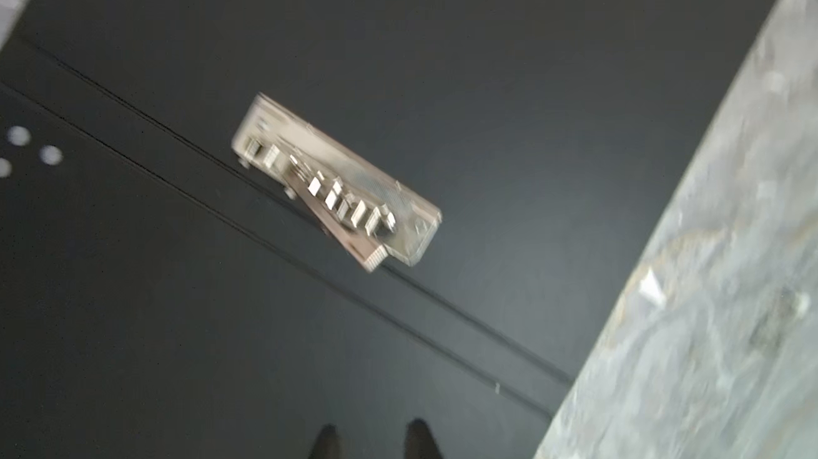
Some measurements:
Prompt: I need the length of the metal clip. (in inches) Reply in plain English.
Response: Around 4 in, longest side.

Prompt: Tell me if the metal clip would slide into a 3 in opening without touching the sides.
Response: Yes

